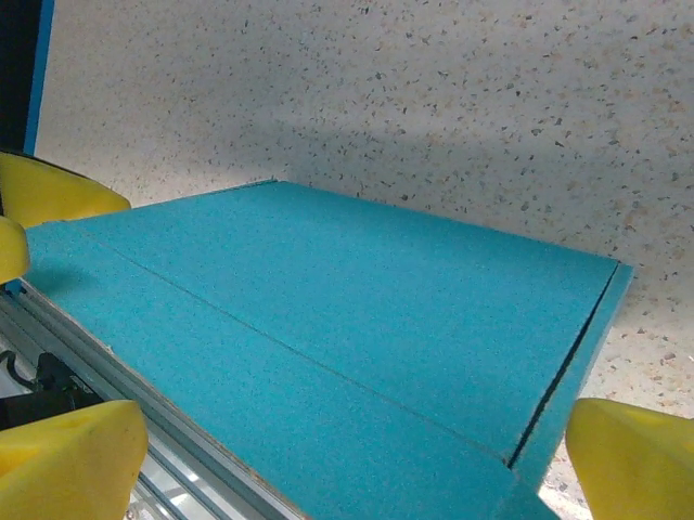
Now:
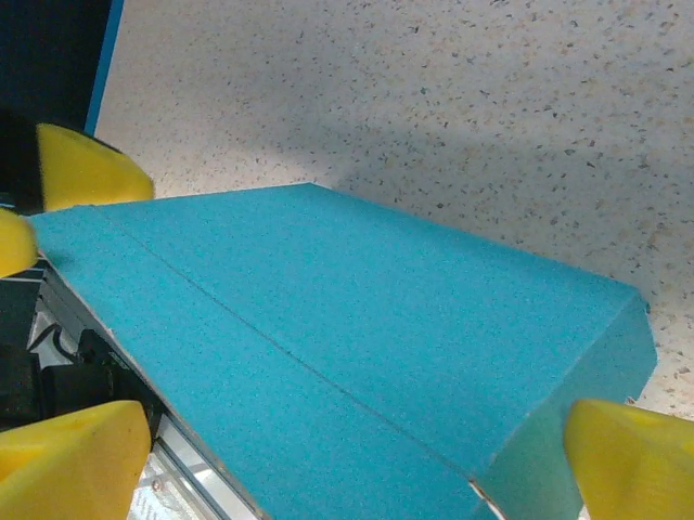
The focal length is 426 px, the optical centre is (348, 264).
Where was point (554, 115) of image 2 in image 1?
[517, 93]
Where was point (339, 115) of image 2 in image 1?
[292, 107]
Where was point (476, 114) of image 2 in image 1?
[436, 97]
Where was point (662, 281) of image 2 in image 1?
[641, 263]
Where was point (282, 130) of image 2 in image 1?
[233, 127]
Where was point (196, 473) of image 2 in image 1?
[172, 498]
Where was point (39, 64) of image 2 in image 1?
out of view
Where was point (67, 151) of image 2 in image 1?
moved
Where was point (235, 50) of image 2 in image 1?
[178, 44]
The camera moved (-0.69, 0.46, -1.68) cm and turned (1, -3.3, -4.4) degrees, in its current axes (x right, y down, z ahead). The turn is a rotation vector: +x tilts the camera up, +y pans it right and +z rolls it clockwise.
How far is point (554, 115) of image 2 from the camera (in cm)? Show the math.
In image 1: (517, 93)
Lens distortion: small
Corrected for the turn = (517, 93) rotated by (-1, 3.3, 4.4) degrees = (558, 112)
Parallax in x = 558 - 554 = 4 px, too small to triangulate
Estimated depth: about 21.1 cm
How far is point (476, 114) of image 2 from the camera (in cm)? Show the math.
In image 1: (436, 97)
Lens distortion: small
Corrected for the turn = (436, 97) rotated by (-1, 3.3, 4.4) degrees = (474, 111)
Parallax in y = 111 - 114 = -3 px, too small to triangulate
Estimated depth: about 23.7 cm
